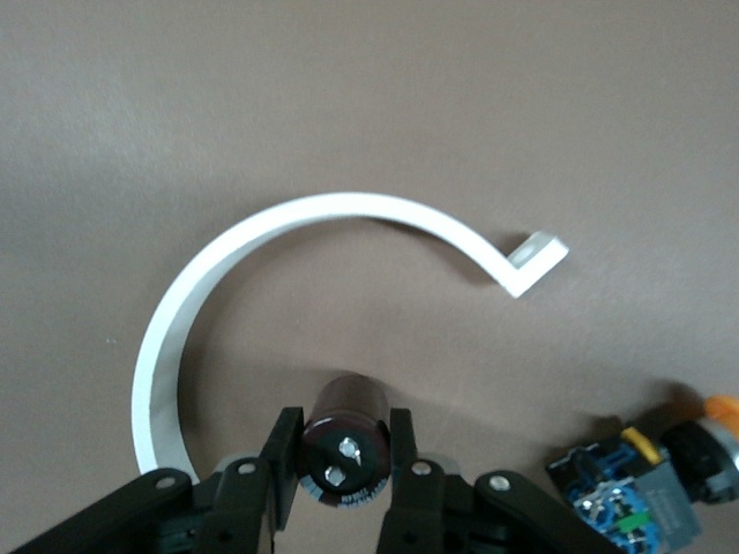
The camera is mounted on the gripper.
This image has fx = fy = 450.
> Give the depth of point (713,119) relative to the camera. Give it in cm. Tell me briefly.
Approximately 17.6 centimetres.
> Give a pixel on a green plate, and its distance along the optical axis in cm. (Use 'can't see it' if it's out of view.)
can't see it
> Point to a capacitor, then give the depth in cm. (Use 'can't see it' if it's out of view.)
(344,439), 13.1 centimetres
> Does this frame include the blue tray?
No.
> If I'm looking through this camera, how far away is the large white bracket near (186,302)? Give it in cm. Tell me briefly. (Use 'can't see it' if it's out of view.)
Somewhere near 15.7 centimetres.
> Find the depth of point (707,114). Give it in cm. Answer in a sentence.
It's about 17.5 centimetres away.
